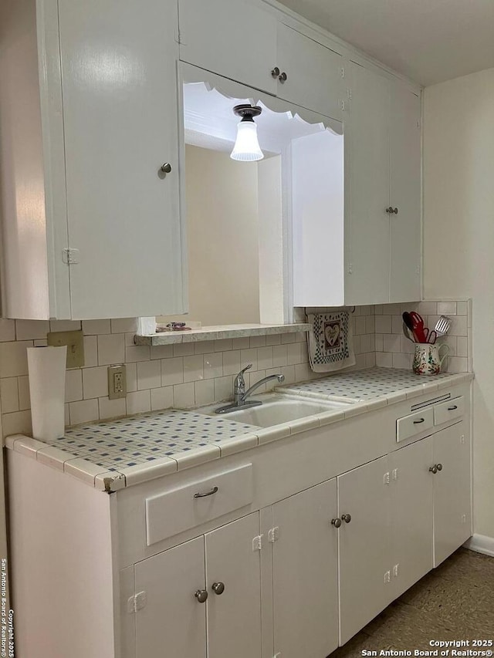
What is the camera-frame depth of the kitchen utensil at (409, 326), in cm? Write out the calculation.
Edge pixels: (406, 311), (411, 340)
Physical size across the line of sight ≈ 16.1 cm
Size in the image = √((411 - 406)² + (340 - 311)²) = 29 px
Focal length ≈ 550 px
Distance = focal length · physical size / size in the image = 550 · 16.1 / 29 = 305.3 cm
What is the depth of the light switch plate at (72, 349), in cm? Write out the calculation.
Edge pixels: (67, 331), (67, 369)
Physical size across the line of sight ≈ 12.7 cm
Size in the image = 369 - 331 = 38 px
Distance = focal length · physical size / size in the image = 550 · 12.7 / 38 = 183.8 cm
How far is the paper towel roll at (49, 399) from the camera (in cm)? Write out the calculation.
Edge pixels: (47, 346), (47, 441)
Physical size across the line of sight ≈ 28.7 cm
Size in the image = 441 - 346 = 95 px
Distance = focal length · physical size / size in the image = 550 · 28.7 / 95 = 166.2 cm
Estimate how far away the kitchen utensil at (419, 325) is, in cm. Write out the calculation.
Edge pixels: (416, 312), (418, 343)
Physical size across the line of sight ≈ 16.9 cm
Size in the image = √((418 - 416)² + (343 - 312)²) = 31 px
Distance = focal length · physical size / size in the image = 550 · 16.9 / 31 = 299.8 cm
